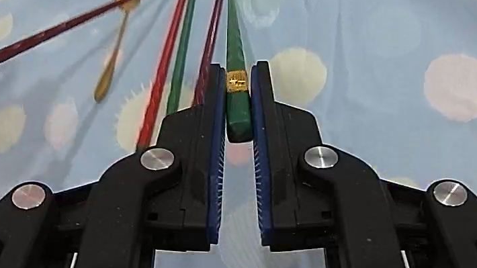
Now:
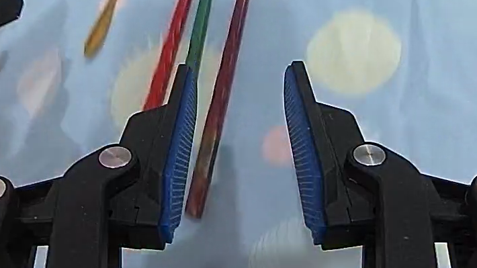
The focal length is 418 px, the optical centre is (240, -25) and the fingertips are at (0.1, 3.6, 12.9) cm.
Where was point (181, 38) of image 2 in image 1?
[165, 81]
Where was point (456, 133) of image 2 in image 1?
[370, 131]
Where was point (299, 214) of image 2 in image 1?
[257, 216]
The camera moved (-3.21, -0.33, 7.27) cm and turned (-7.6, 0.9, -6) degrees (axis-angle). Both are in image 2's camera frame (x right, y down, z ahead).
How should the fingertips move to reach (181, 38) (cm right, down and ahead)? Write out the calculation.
In image 1: (165, 81)
Lens distortion: too large to triangulate
Estimated depth: about 22.2 cm
Right of the camera = (x - centre x) * depth / focal length = (181 - 240) * 22.2 / 418 = -3.1 cm
Down from the camera = (y - centre y) * depth / focal length = (38 - (-25)) * 22.2 / 418 = 3.3 cm
From the fingertips = (right, down, depth) - fingertips = (-3.1, 3.3, 22.2) - (0.1, 3.6, 12.9) = (-3.2, -0.3, 9.3) cm
Between the fingers? no
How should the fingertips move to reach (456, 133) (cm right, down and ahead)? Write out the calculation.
In image 1: (370, 131)
Lens distortion: too large to triangulate
Estimated depth: about 15.6 cm
Right of the camera: about 9.5 cm
Down from the camera: about 6.9 cm
From the fingertips = (right, down, depth) - fingertips = (9.5, 6.9, 15.6) - (0.1, 3.6, 12.9) = (9.4, 3.3, 2.7) cm
Between the fingers? no
